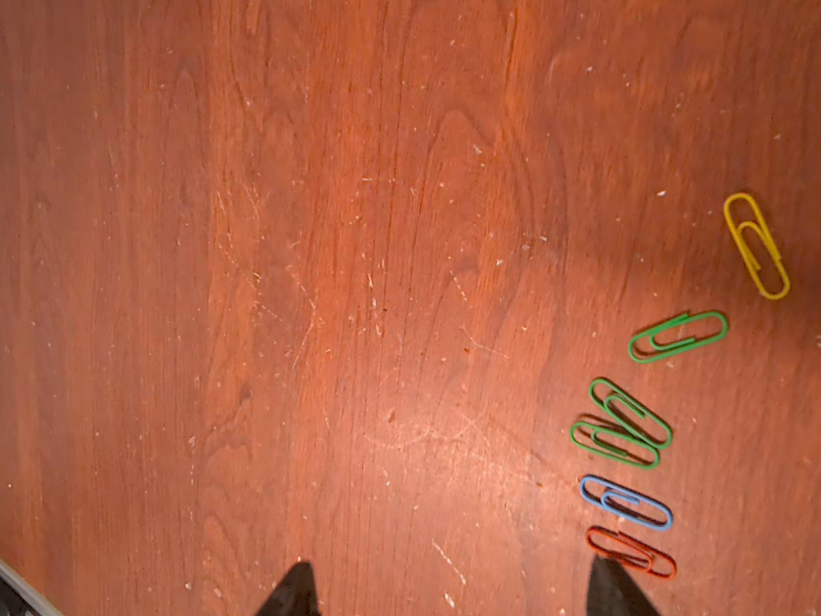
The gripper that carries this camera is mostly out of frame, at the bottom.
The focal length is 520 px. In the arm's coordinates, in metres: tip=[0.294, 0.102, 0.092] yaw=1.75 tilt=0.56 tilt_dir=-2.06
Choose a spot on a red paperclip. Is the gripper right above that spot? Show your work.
Red paperclip: pixel (645, 554)
Where the gripper would land: (574, 433)
Gap right in the image ≈ 0.024 m
Gap up in the image ≈ -0.033 m
Image right, in the arm's axes = (cos(yaw), sin(yaw)) = (cos(1.75), sin(1.75)) = (-0.178, 0.984)
Image up, in the arm's axes = (-sin(yaw), cos(yaw)) = (-0.984, -0.178)
Move = gap right × image right + gap up × image up = 0.024 × (-0.178, 0.984) + (-0.033) × (-0.984, -0.178) = (0.028, 0.029) m
Goal = tip + move = (0.294, 0.102) + (0.028, 0.029) = (0.322, 0.131) m
Length of the move = √(0.028² + 0.029²) = 0.040 m
Lined up (within 0.02 m)? 0.040 ≥ 0.02, so no
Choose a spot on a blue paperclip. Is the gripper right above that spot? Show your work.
Blue paperclip: pixel (619, 500)
Where the gripper would land: (574, 433)
Gap right in the image ≈ 0.015 m
Gap up in the image ≈ -0.018 m
Image right, in the arm's axes = (cos(yaw), sin(yaw)) = (cos(1.75), sin(1.75)) = (-0.178, 0.984)
Image up, in the arm's axes = (-sin(yaw), cos(yaw)) = (-0.984, -0.178)
Move = gap right × image right + gap up × image up = 0.015 × (-0.178, 0.984) + (-0.018) × (-0.984, -0.178) = (0.015, 0.018) m
Goal = tip + move = (0.294, 0.102) + (0.015, 0.018) = (0.309, 0.120) m
Length of the move = √(0.015² + 0.018²) = 0.023 m
Lined up (within 0.02 m)? 0.023 ≥ 0.02, so no
